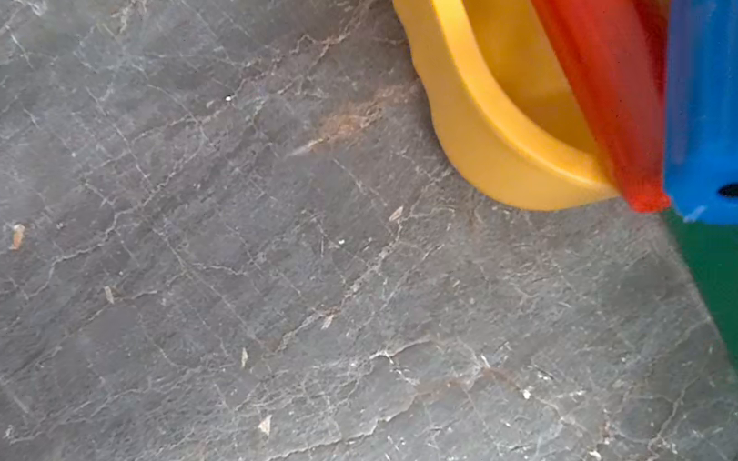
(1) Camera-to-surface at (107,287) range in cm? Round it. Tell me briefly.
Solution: Roughly 21 centimeters from the viewpoint.
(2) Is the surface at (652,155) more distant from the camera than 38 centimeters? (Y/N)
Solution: N
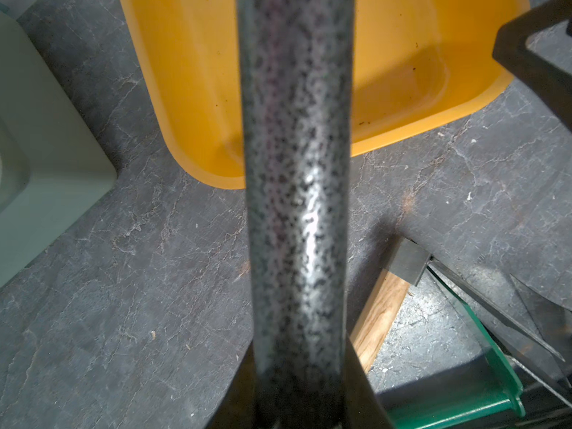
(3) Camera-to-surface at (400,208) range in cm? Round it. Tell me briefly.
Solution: Roughly 23 centimeters from the viewpoint.
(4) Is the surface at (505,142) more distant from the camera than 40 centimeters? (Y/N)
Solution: N
